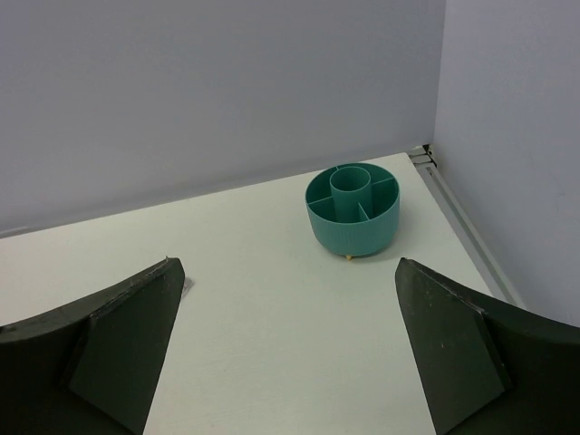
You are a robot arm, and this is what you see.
The camera sees the teal round compartmented tub at x=352, y=209 at a depth of 548 millimeters.
The segment joining the teal round compartmented tub at x=352, y=209 and the surface at x=129, y=133 has a length of 472 millimeters.
Out of the surface at x=183, y=362 and the surface at x=561, y=243, closest to the camera is the surface at x=561, y=243.
The surface at x=129, y=133 sits 708 millimeters from the camera.
The distance separating the surface at x=22, y=108 and the surface at x=561, y=243 is roughly 889 millimeters.
